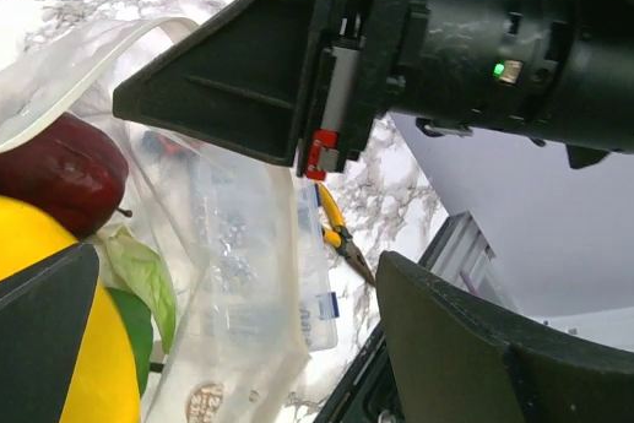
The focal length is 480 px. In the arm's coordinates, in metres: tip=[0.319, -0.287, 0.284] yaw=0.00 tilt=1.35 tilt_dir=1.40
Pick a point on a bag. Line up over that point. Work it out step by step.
Bag: pixel (228, 221)
Spot straight below the gripper: (23, 351)
Error right in the picture ≈ 0.158 m
Error up in the picture ≈ 0.131 m
Picture right, in the arm's axes = (cos(yaw), sin(yaw)) = (cos(0.00), sin(0.00)) = (1.000, 0.000)
Picture up, in the arm's axes = (-sin(yaw), cos(yaw)) = (0.000, 1.000)
Move = error right * picture right + error up * picture up = 0.158 * (1.000, 0.000) + 0.131 * (0.000, 1.000) = (0.158, 0.131) m
Goal = tip + move = (0.319, -0.287) + (0.158, 0.131) = (0.477, -0.156) m
Length of the move = sqrt(0.158^2 + 0.131^2) = 0.205 m
Already lined up (within 0.02 m)? 0.205 >= 0.02, so no
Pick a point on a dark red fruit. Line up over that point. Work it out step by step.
Dark red fruit: pixel (70, 172)
Spot straight below the gripper: (23, 351)
Error right in the picture ≈ -0.024 m (as if seen from straight overhead; perspective puts the point's pixel right of the landing spot)
Error up in the picture ≈ 0.076 m
Picture right, in the arm's axes = (cos(yaw), sin(yaw)) = (cos(0.00), sin(0.00)) = (1.000, 0.000)
Picture up, in the arm's axes = (-sin(yaw), cos(yaw)) = (0.000, 1.000)
Move = error right * picture right + error up * picture up = -0.024 * (1.000, 0.000) + 0.076 * (0.000, 1.000) = (-0.024, 0.076) m
Goal = tip + move = (0.319, -0.287) + (-0.024, 0.076) = (0.295, -0.211) m
Length of the move = sqrt((-0.024)^2 + 0.076^2) = 0.080 m
Already lined up (within 0.02 m)? 0.080 >= 0.02, so no
